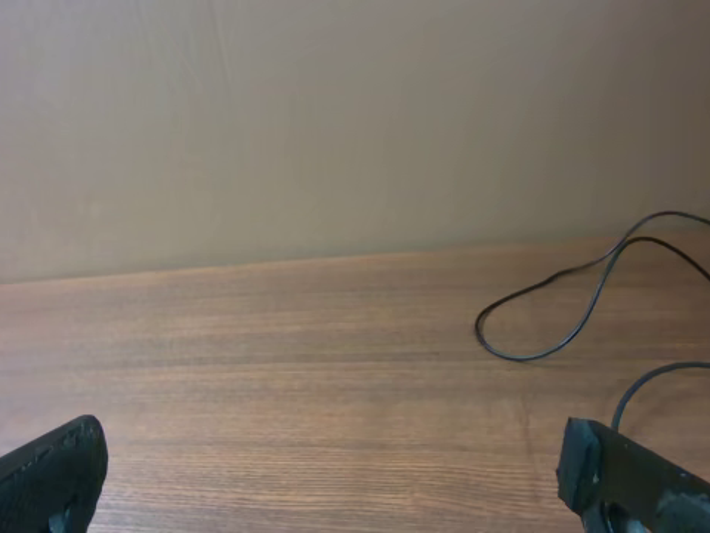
<question>The spot at pixel (x=537, y=502) is how far from the spot at pixel (x=39, y=327)?
A: 582 millimeters B: 1229 millimeters</question>
<answer>A</answer>
<question>depth of the spot at pixel (x=346, y=153)
A: 1262 millimeters B: 603 millimeters</question>
<answer>B</answer>
<question>Please determine how far apart the spot at pixel (x=96, y=48) and the spot at pixel (x=531, y=394) are.
A: 1056 millimeters B: 359 millimeters C: 616 millimeters D: 209 millimeters</question>
<answer>C</answer>
<question>hey which is further back, the spot at pixel (x=565, y=287) or the spot at pixel (x=96, y=48)
A: the spot at pixel (x=565, y=287) B: the spot at pixel (x=96, y=48)</question>
<answer>B</answer>
<question>Is the spot at pixel (x=39, y=327) less than 1000 millimeters out from the lens?
A: Yes B: No</question>
<answer>A</answer>
